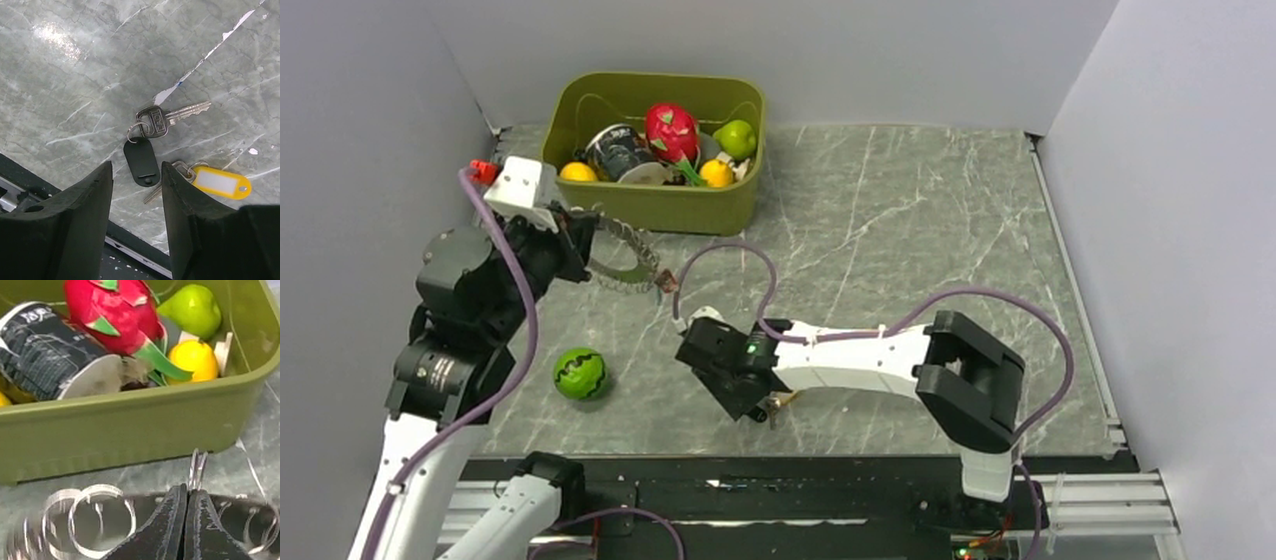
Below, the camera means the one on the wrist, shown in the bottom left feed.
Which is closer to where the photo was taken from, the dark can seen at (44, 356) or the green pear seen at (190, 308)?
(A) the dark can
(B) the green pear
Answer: A
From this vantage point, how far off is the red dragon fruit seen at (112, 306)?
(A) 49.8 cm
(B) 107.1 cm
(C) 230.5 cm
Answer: A
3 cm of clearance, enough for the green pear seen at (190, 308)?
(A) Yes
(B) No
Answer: B
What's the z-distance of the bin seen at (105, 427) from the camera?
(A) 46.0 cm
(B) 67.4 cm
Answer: A
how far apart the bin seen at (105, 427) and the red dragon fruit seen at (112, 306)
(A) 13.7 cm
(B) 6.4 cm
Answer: A
